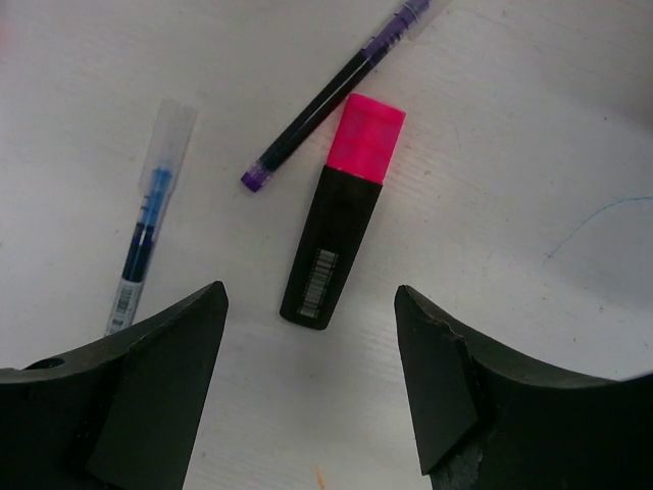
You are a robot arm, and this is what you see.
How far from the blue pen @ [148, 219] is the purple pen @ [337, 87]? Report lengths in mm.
Around 105 mm.
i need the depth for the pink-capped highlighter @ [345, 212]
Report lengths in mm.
Around 175 mm.
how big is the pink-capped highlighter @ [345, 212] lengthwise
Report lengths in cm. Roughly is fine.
Around 10 cm.
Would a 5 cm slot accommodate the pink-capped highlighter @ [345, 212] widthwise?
Yes.
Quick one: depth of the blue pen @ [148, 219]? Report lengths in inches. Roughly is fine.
Around 7 in.
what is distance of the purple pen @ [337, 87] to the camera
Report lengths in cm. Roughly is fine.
Around 17 cm.
